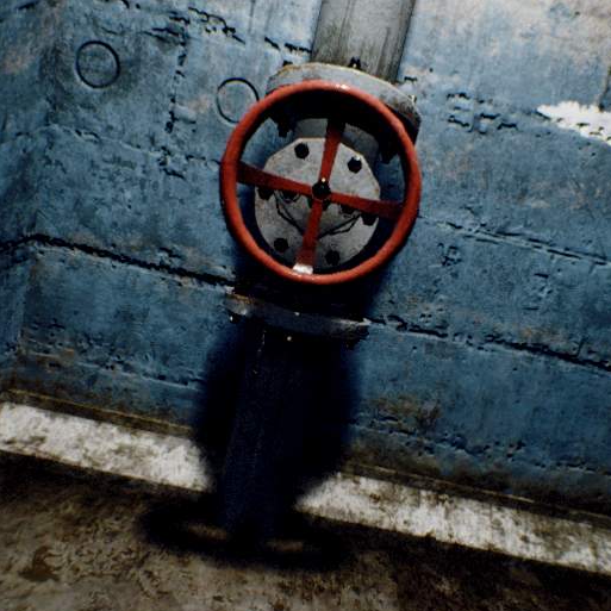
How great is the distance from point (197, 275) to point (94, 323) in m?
0.33

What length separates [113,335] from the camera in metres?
1.13

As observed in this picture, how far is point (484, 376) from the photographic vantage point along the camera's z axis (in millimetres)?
1115

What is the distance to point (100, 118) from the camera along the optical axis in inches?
42.5

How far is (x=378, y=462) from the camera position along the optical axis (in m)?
1.15

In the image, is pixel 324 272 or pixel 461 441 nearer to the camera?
pixel 324 272

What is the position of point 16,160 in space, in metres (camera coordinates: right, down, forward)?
(-0.78, -0.39, 1.09)

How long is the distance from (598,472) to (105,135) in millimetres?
1761

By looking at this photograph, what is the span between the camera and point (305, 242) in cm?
70

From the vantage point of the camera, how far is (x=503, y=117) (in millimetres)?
1052

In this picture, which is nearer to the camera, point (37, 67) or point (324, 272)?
point (324, 272)

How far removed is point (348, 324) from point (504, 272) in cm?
54

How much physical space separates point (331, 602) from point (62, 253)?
1.14m

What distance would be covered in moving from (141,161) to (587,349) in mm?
1398

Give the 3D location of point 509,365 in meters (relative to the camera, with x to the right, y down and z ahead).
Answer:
(0.61, 0.18, 1.11)

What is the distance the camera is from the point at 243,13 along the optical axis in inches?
41.3

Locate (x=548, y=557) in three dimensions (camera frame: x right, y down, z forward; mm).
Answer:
(725, 753, 1069)

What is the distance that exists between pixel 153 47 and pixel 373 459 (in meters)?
1.31

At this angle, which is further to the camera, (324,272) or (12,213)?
(12,213)

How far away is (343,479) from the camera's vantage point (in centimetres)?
112

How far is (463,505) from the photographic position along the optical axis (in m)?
1.12
